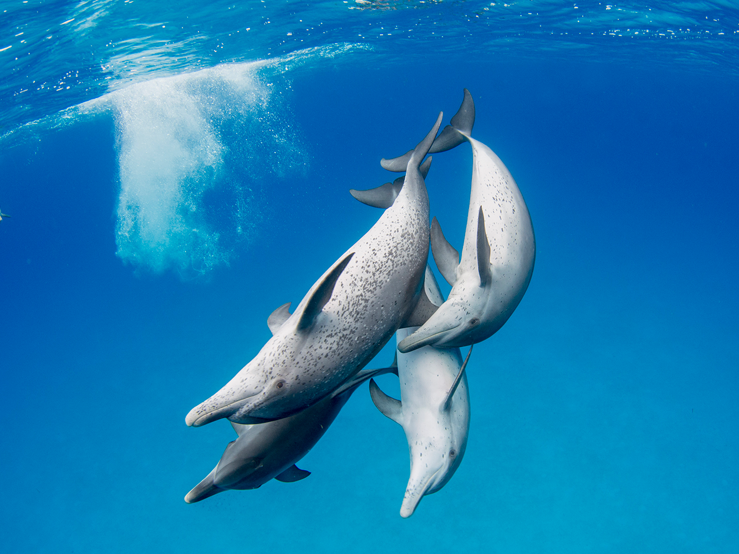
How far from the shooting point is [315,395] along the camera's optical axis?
265 centimetres

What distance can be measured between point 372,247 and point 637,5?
15881mm

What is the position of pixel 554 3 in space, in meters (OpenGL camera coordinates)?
(5.67, 8.40, -13.64)

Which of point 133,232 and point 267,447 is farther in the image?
point 133,232

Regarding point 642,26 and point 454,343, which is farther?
point 642,26

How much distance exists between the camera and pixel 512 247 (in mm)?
3638

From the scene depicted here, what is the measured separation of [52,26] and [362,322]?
14144 millimetres

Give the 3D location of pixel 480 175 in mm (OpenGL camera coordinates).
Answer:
(1027, 932, -4088)

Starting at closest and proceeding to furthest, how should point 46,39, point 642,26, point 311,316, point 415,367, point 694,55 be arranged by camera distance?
point 311,316, point 415,367, point 46,39, point 642,26, point 694,55

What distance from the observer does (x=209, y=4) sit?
40.6ft

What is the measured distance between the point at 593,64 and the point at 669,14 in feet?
43.6

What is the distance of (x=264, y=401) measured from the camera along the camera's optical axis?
2548 millimetres

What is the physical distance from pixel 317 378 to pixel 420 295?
987mm

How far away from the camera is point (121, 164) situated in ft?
105

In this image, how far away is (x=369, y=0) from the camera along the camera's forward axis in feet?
44.9

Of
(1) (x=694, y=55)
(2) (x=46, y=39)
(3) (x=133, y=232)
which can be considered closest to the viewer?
(2) (x=46, y=39)

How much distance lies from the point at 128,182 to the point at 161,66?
53.4ft

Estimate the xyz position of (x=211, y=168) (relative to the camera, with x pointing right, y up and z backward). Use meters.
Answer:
(-12.89, 8.84, -36.45)

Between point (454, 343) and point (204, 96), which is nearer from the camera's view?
point (454, 343)

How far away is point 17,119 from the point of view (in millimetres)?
20641

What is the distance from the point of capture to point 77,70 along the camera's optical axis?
618 inches

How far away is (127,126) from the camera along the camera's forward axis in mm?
28922

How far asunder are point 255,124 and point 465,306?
4266 centimetres
